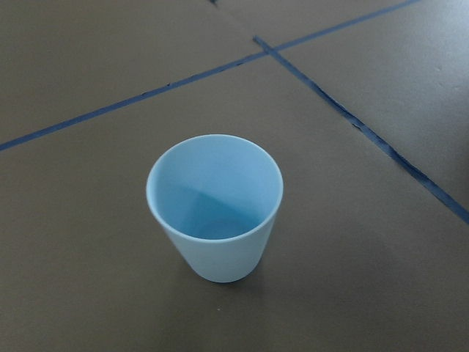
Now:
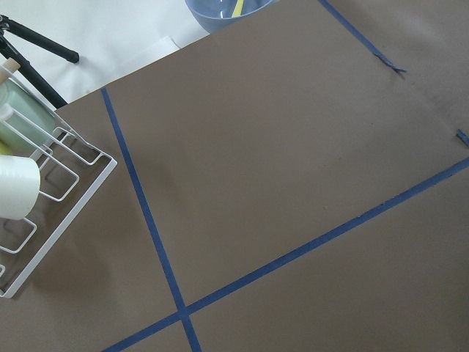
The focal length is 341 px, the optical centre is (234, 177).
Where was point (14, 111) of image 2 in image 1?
out of view
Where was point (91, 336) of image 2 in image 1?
out of view
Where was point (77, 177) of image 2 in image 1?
out of view
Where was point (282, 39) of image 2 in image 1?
out of view
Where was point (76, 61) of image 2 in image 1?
out of view
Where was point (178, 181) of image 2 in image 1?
out of view
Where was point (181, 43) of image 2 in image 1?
out of view
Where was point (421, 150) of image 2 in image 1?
[233, 31]
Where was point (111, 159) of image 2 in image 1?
out of view
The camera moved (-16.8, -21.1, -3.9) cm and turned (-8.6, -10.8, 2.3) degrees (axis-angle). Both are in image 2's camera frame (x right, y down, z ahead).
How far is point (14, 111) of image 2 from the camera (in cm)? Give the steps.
In image 1: out of view, so can't triangulate
Estimated depth ≈ 38.9 cm
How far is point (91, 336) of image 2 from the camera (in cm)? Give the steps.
In image 1: out of view, so can't triangulate
Estimated depth ≈ 40.1 cm
